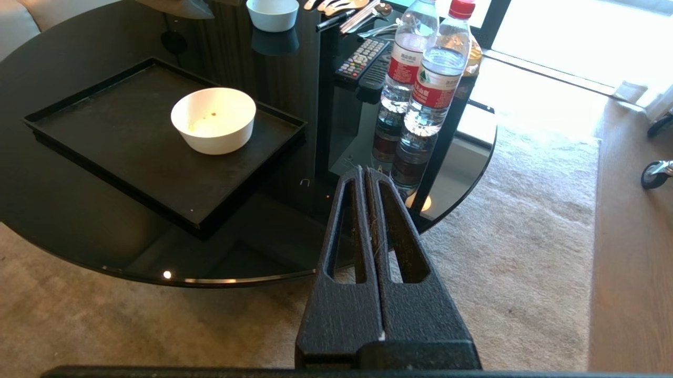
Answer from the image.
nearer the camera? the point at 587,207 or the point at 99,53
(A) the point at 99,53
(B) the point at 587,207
A
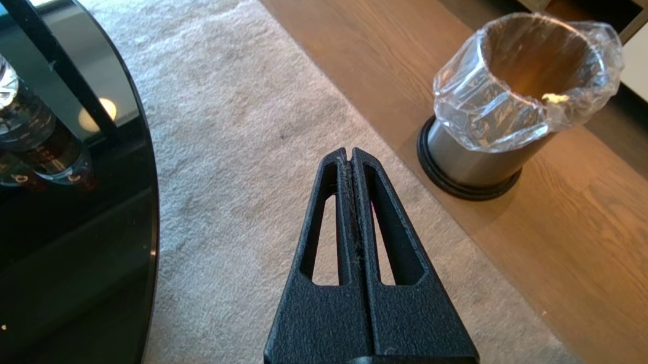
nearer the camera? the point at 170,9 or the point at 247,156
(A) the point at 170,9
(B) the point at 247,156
B
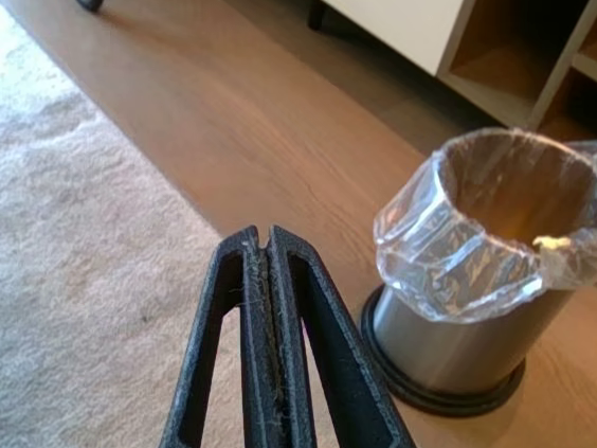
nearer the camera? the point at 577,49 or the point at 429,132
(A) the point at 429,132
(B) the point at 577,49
B
